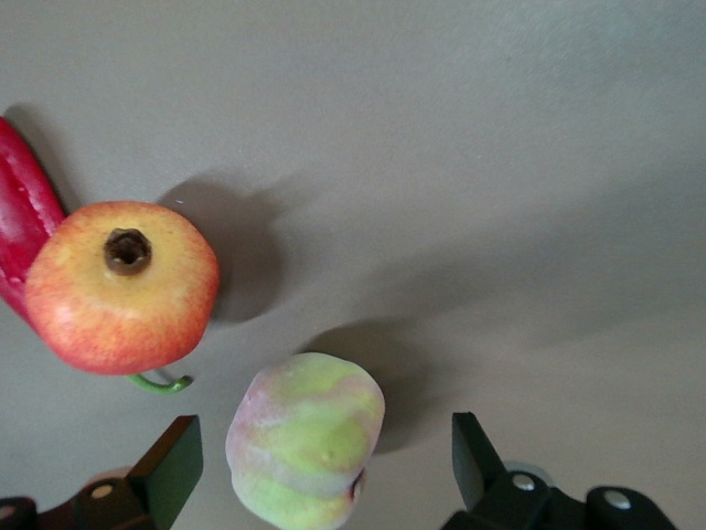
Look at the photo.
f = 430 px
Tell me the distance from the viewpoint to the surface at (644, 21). 164 millimeters
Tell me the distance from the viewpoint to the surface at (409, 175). 194 millimeters
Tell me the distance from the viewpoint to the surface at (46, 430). 275 millimeters
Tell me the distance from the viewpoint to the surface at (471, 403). 221 millimeters
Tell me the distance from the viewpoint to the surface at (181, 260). 174 millimeters
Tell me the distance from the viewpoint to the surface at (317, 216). 206 millimeters
